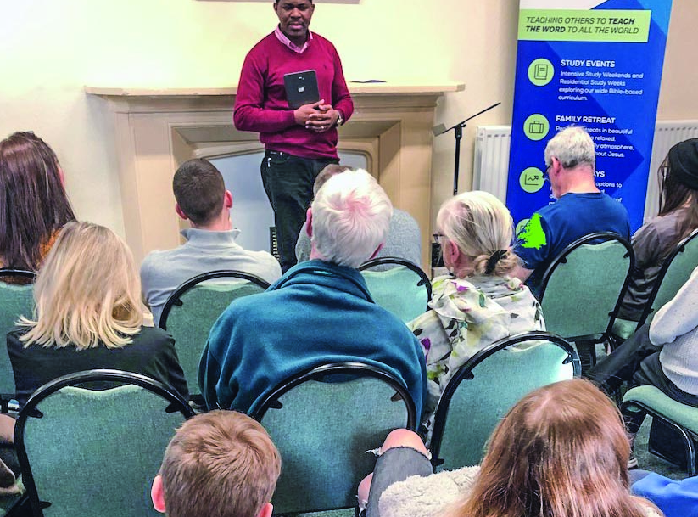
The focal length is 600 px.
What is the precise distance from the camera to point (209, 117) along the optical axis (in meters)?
3.39

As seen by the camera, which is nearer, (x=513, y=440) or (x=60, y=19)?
(x=513, y=440)

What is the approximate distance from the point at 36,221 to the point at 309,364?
1424 mm

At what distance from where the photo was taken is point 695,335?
70.5 inches

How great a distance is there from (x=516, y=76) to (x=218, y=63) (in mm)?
1860

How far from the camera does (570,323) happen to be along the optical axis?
2316 mm

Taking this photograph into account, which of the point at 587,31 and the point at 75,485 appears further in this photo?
the point at 587,31

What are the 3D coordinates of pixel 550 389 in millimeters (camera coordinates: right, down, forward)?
(286, 186, 838)

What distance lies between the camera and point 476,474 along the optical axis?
957 millimetres

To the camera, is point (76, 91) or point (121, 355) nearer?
point (121, 355)

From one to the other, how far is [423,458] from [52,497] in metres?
0.81

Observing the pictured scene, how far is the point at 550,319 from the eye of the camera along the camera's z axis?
229 centimetres

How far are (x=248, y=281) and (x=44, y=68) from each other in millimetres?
2219

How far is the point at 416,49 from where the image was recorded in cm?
379

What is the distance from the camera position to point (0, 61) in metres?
3.21

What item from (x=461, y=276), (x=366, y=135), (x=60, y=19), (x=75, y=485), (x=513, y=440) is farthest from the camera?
(x=366, y=135)

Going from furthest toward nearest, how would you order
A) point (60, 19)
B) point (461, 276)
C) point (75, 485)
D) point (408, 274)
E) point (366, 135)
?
1. point (366, 135)
2. point (60, 19)
3. point (408, 274)
4. point (461, 276)
5. point (75, 485)

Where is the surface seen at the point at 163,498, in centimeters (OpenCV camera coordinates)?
(-31, 40, 100)

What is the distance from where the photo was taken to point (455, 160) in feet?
13.3

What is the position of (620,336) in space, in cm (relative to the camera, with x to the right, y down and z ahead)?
(116, 33, 251)

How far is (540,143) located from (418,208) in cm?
89

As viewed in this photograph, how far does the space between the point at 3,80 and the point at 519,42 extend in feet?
9.78

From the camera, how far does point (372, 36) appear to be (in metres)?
3.67
